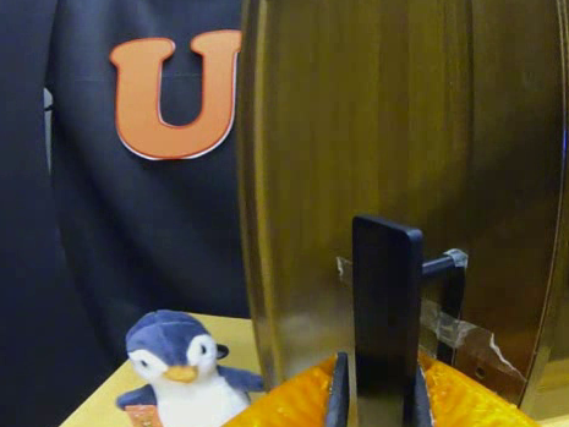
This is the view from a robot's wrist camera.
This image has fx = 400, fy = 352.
Looking at the surface at (x=370, y=132) and the surface at (x=198, y=15), the one further back is the surface at (x=198, y=15).
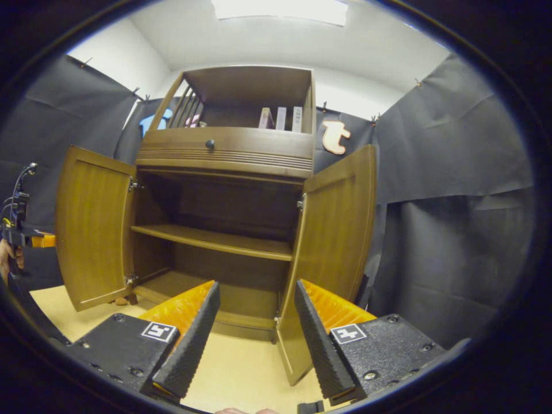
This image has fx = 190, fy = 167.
Looking at the surface at (x=264, y=176) and the surface at (x=160, y=282), the one further back is the surface at (x=160, y=282).
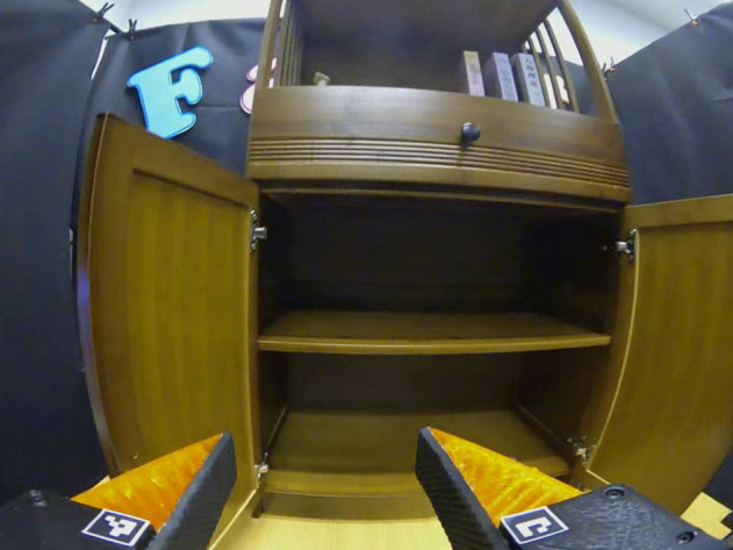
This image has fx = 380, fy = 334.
Looking at the surface at (x=308, y=418) and the surface at (x=243, y=258), the one further back is the surface at (x=308, y=418).
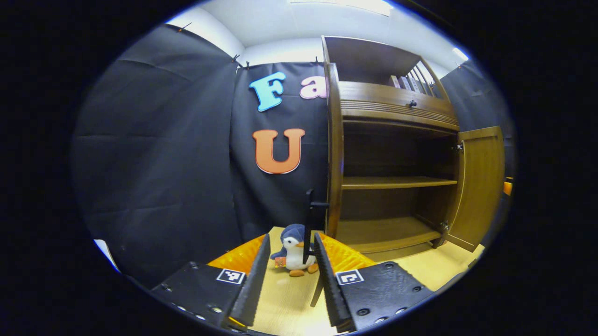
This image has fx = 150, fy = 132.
Looking at the surface at (x=249, y=183) and the surface at (x=224, y=208), the one further back is the surface at (x=249, y=183).
